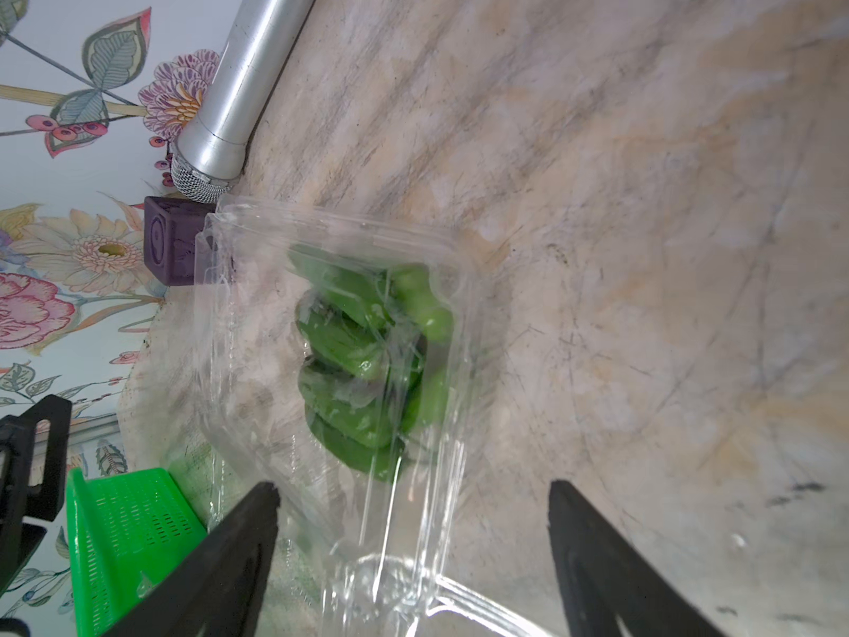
Q: Is it false that the purple cube at <174, 217> sits right of the photo's centre?
A. yes
B. no
A: A
Q: Within the frame, could more equal-width items be lined up side by side to the left of the green basket at <135, 529> than to its right?
A. yes
B. no
A: B
Q: From the middle of the image, which direction, right or left, should a sideways sweep go so that it reaches the border having never met the green basket at <135, 529>?
A. left
B. right
A: B
